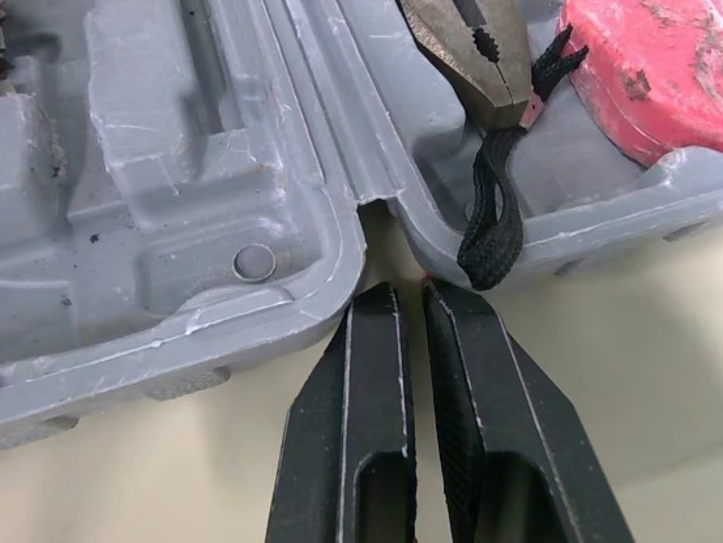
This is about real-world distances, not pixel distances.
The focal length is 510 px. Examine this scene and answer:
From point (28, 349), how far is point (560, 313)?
0.099 m

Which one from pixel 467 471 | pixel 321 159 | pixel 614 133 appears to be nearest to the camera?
pixel 467 471

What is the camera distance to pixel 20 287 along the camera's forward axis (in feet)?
0.304

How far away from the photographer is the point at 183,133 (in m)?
0.089

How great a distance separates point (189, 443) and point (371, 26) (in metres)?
0.086

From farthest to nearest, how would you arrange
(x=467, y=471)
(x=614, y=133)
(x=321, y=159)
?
1. (x=614, y=133)
2. (x=321, y=159)
3. (x=467, y=471)

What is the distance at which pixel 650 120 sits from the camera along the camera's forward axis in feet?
0.314

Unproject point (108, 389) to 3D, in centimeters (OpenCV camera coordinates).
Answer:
(-3.3, 1.5, 6.6)

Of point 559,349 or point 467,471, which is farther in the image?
point 559,349

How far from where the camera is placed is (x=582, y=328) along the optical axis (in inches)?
3.98

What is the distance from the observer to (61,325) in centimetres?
9.0

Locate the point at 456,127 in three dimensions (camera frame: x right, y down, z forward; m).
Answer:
(0.017, -0.026, 0.093)

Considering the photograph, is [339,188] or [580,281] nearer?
[339,188]

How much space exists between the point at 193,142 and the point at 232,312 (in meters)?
0.037

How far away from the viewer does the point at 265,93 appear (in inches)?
3.66

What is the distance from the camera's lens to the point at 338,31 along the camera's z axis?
0.097 m

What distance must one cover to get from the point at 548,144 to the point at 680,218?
35 millimetres

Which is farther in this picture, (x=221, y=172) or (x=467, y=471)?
(x=221, y=172)

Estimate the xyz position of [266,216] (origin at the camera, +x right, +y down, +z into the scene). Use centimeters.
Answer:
(-1.9, -1.1, 10.0)

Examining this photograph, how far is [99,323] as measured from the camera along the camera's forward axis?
0.090 m

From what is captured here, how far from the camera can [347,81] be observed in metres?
0.092

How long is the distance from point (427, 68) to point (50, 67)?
8.1 centimetres

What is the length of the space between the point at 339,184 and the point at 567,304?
0.176ft
